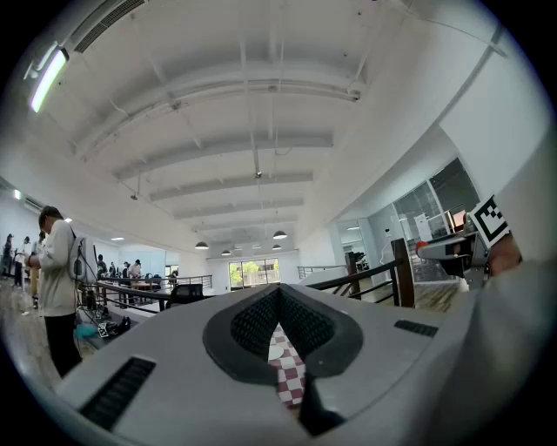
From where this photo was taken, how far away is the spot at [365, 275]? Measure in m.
1.28 m
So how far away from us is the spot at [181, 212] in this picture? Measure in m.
5.09 m
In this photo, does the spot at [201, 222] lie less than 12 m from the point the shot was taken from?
Yes
